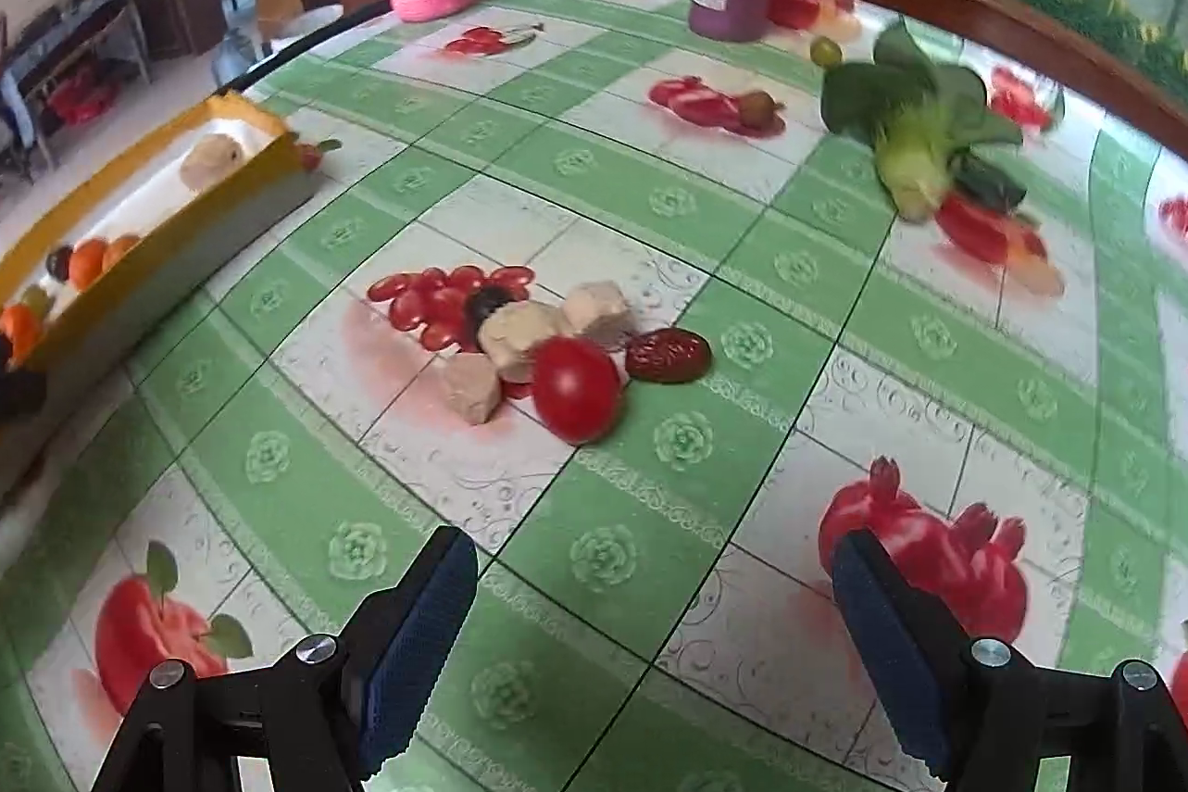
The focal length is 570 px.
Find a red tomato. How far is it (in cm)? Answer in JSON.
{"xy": [574, 377], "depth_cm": 17.4}
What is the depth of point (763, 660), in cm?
15.5
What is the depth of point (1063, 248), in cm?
27.9
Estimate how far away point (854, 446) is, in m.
0.20
